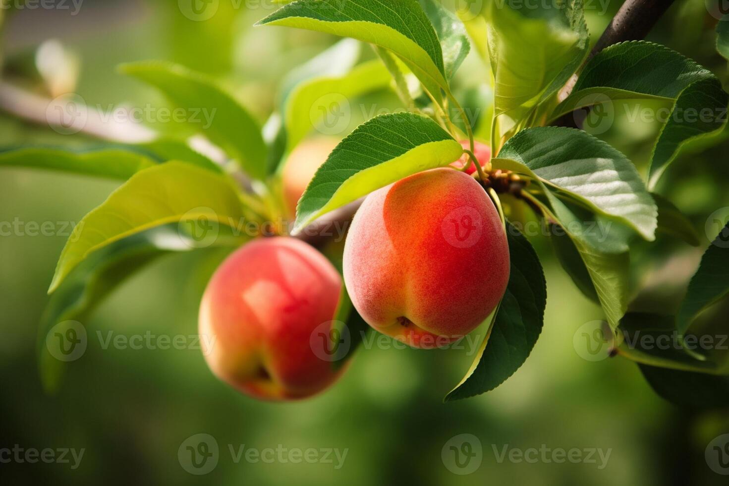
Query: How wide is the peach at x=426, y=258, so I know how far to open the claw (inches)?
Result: 2.6 inches
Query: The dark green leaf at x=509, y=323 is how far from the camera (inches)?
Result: 13.4 inches
